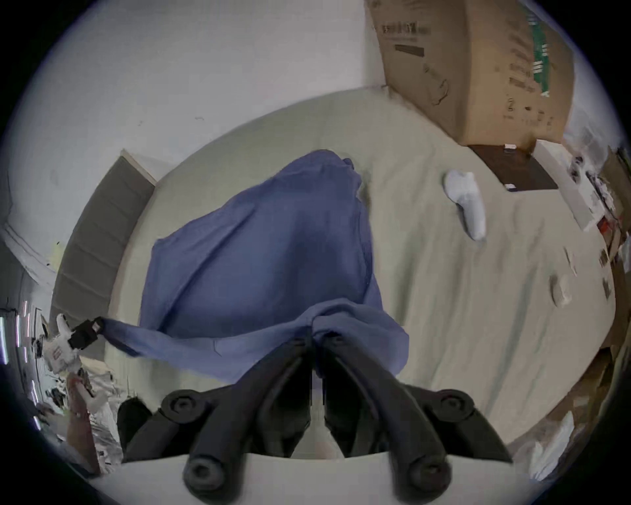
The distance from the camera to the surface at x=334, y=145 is 41.7 centimetres.
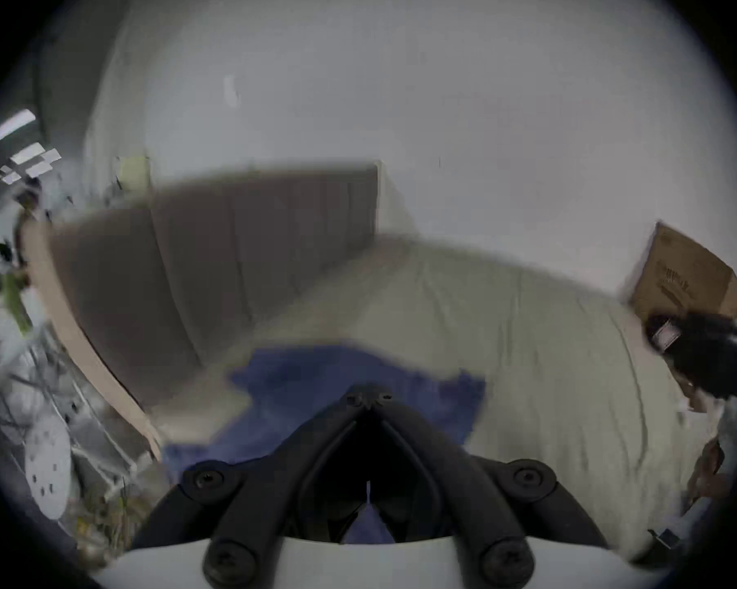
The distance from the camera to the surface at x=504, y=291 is 69.7 centimetres.
